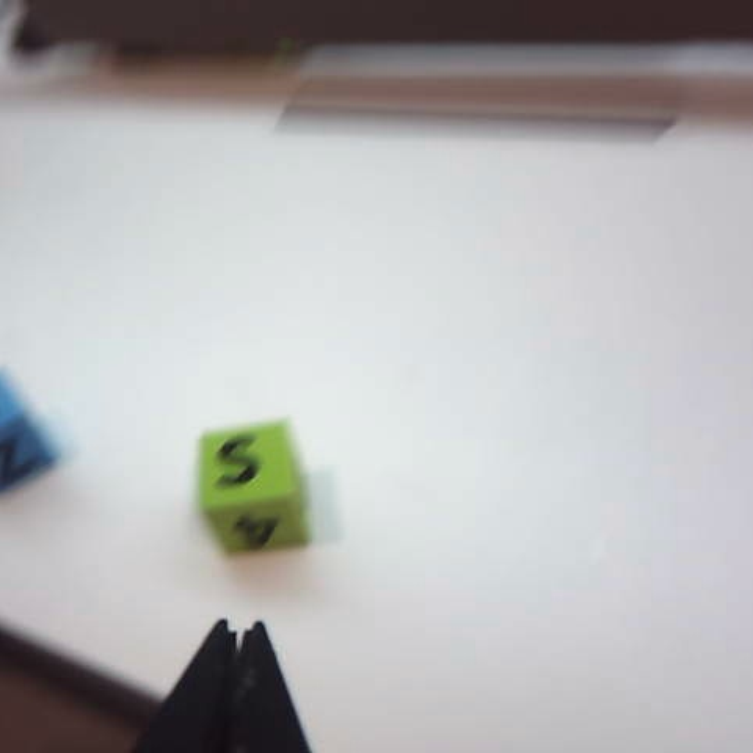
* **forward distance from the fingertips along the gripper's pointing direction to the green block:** 21.3 cm
